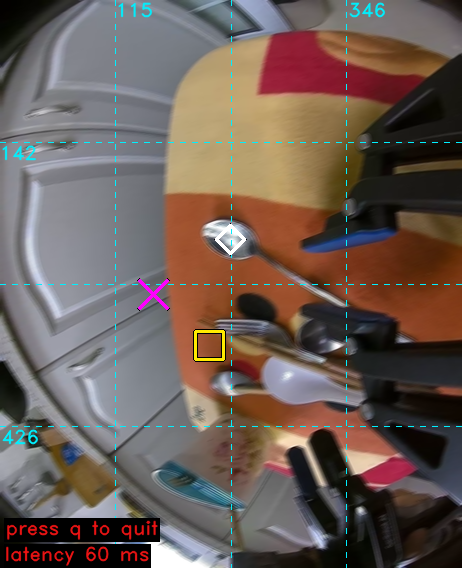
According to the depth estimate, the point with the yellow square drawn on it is 233 millimetres from the camera.
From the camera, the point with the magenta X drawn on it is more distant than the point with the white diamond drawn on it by 392 millimetres.
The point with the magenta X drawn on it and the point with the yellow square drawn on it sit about 391 millimetres from each other.
